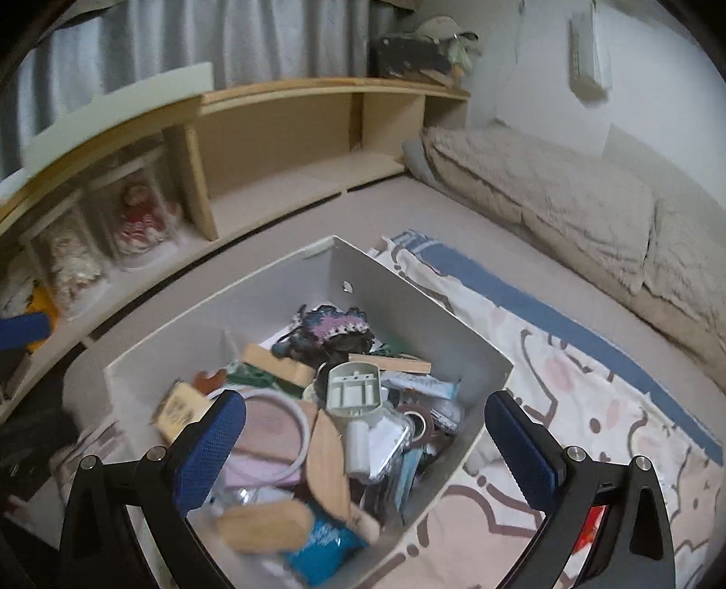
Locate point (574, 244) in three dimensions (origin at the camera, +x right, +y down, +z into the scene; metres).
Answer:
(0.521, -0.132, 0.556)

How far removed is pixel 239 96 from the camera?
0.37 meters

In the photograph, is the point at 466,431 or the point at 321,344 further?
the point at 321,344

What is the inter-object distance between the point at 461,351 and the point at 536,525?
233 mm

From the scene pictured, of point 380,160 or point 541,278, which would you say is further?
point 380,160

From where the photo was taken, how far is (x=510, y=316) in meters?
0.41

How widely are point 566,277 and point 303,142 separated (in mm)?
830

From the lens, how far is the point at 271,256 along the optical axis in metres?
0.51

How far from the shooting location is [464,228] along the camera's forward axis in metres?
0.64

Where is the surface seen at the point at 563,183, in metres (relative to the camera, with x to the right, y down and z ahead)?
(0.534, -0.308, 0.581)

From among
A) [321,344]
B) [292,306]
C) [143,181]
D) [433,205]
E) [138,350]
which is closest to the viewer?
[138,350]

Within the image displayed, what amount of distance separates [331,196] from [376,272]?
0.43 metres

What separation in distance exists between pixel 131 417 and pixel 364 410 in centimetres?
22.0

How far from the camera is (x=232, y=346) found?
0.30 meters

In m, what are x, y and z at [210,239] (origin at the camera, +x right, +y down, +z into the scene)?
(-0.292, -0.109, 0.487)

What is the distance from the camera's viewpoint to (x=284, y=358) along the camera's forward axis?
287 millimetres

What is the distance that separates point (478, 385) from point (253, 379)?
0.24m

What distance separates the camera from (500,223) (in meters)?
0.68

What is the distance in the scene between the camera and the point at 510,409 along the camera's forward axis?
0.09 metres

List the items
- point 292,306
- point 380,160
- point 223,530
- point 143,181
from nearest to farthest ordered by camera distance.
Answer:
point 223,530, point 292,306, point 143,181, point 380,160

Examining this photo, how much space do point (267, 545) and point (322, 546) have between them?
4.5 centimetres

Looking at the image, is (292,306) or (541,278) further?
(541,278)

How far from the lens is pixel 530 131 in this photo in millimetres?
790
